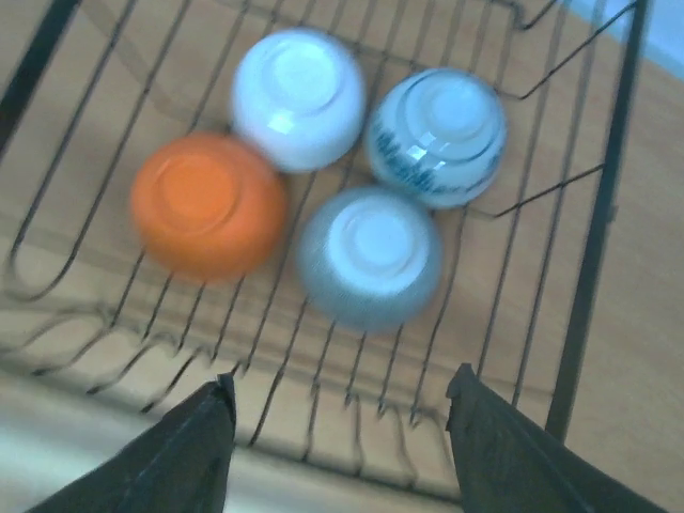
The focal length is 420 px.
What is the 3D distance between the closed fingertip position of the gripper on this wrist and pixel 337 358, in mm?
252

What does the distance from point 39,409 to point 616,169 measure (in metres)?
0.43

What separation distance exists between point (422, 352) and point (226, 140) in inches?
8.94

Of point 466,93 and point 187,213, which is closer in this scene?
point 187,213

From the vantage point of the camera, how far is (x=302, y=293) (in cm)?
34.8

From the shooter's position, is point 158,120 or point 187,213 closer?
point 187,213

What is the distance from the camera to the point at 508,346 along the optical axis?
1.171ft

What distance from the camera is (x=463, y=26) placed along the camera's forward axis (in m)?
0.41

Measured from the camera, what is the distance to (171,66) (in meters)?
0.38

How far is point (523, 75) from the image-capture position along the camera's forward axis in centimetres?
40.7

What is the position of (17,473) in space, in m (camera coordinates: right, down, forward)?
(-0.238, 0.163, 0.308)

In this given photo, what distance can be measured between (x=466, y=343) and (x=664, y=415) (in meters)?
0.19

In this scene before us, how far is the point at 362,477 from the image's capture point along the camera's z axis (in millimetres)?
329

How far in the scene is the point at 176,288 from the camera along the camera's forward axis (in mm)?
341

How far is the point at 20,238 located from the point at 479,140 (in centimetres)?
37.0

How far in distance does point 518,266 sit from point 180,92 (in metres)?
0.34

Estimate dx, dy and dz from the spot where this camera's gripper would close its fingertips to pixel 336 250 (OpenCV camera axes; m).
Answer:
(-0.003, -0.036, 0.196)

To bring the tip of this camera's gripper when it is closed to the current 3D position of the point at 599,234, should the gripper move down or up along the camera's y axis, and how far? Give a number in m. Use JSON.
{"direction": "up", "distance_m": 0.044}

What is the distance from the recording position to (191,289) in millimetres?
342

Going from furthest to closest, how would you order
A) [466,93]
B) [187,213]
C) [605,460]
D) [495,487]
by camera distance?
[605,460] → [466,93] → [187,213] → [495,487]

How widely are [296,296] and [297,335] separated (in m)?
0.03

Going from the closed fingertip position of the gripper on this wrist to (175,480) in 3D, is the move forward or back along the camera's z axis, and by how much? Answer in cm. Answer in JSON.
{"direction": "back", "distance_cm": 3.1}

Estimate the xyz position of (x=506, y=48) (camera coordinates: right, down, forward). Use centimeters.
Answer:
(16.5, -20.2, 41.1)

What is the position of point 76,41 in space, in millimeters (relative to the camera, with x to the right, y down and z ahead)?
(-238, -192, 376)

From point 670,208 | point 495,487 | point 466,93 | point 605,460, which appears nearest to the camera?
point 495,487

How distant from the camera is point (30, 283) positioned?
334 mm

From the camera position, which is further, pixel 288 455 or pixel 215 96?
pixel 215 96
